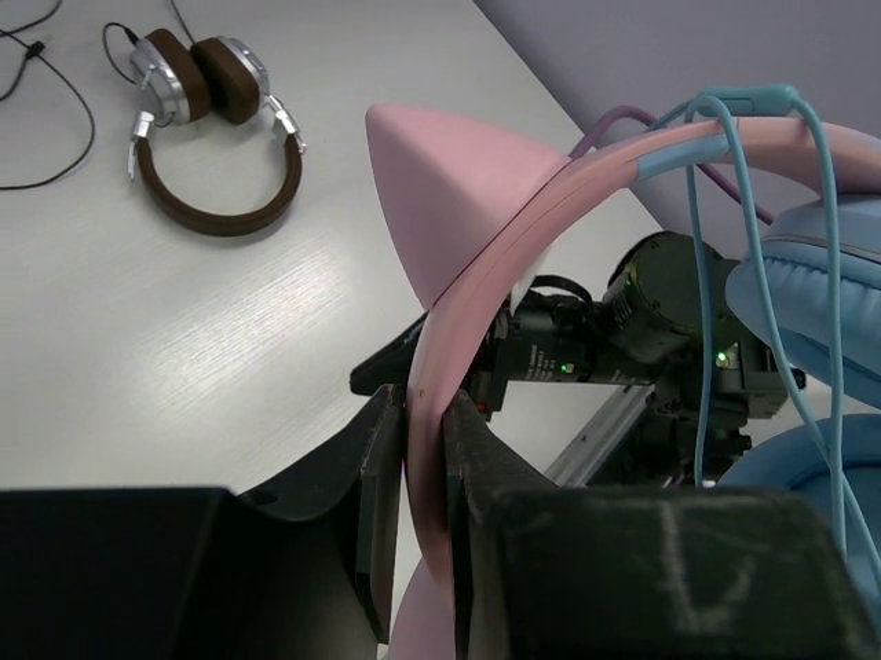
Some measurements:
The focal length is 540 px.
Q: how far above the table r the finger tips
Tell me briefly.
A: I'd estimate 14.4 inches.
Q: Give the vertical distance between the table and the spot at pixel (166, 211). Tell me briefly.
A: Its height is 0.6 inches.
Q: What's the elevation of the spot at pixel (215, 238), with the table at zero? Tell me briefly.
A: Its height is 0.0 inches.
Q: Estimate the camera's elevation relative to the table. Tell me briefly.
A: It's 19.8 inches up.
